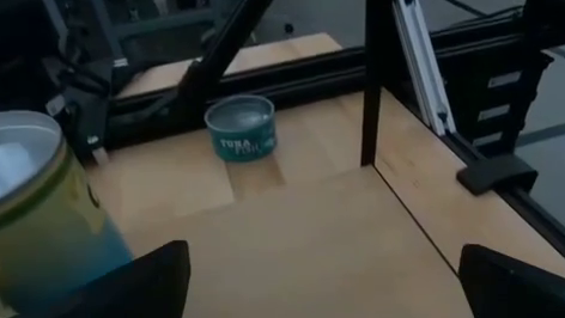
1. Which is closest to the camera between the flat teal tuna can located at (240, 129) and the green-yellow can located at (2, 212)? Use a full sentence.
Out of the flat teal tuna can located at (240, 129) and the green-yellow can located at (2, 212), closest to the camera is the green-yellow can.
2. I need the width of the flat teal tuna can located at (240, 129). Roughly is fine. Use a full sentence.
Width-wise, the flat teal tuna can located at (240, 129) comes in at 6 cm.
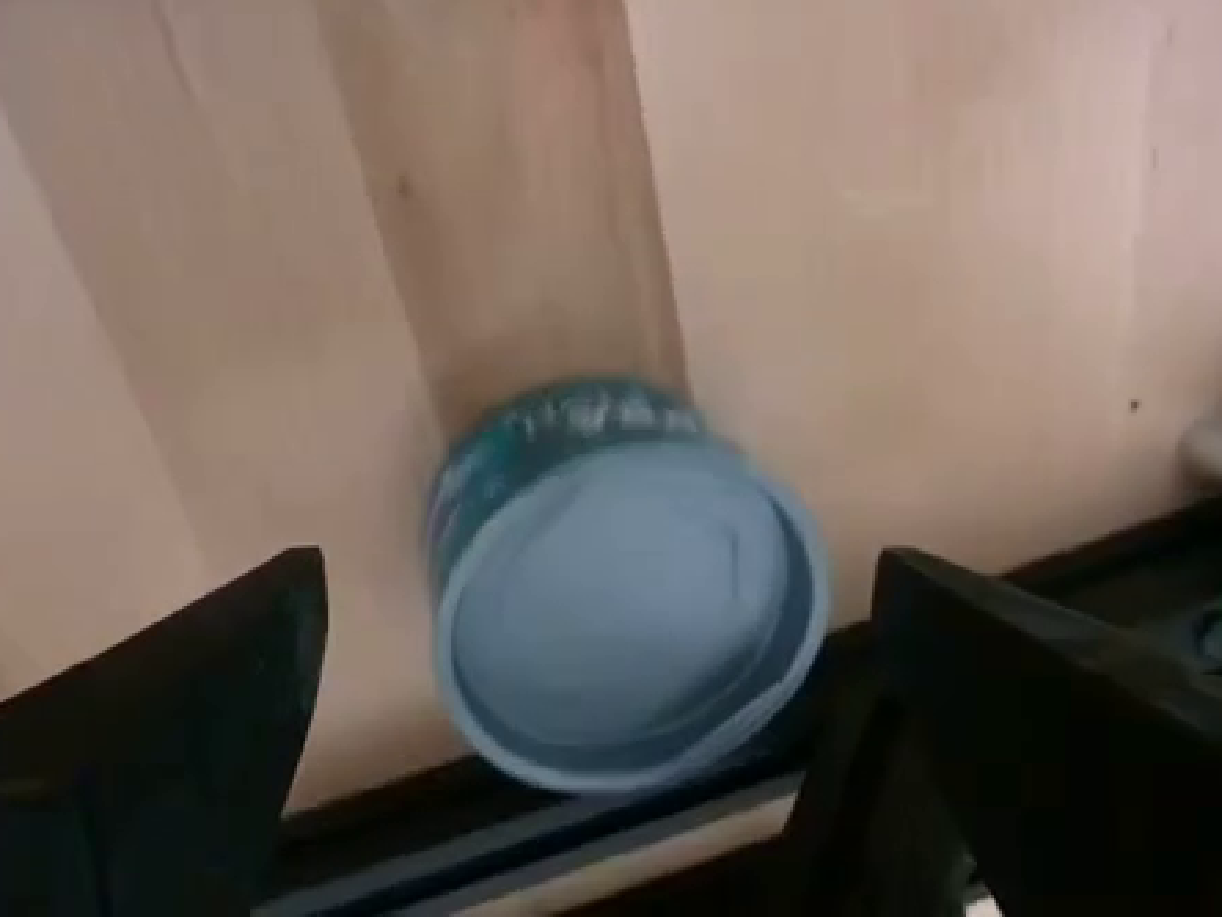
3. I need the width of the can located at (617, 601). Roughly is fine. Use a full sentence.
Width-wise, the can located at (617, 601) comes in at 6 cm.
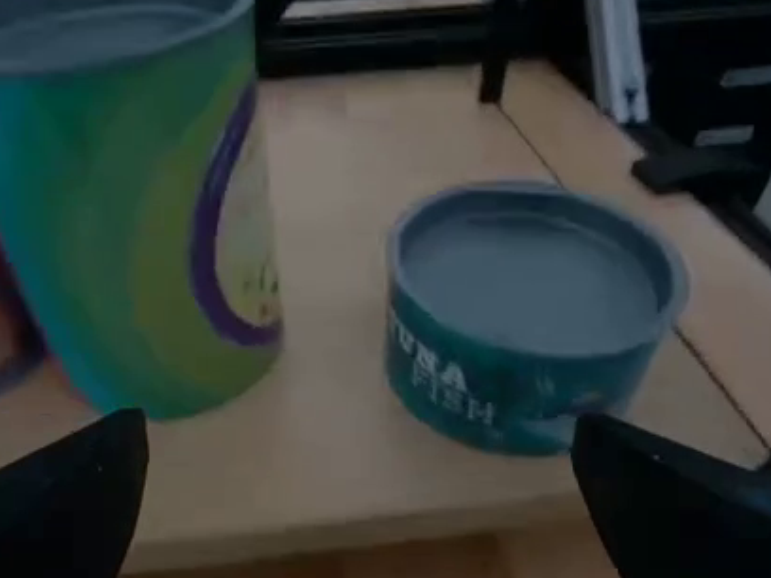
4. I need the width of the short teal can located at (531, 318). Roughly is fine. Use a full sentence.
Width-wise, the short teal can located at (531, 318) comes in at 6 cm.
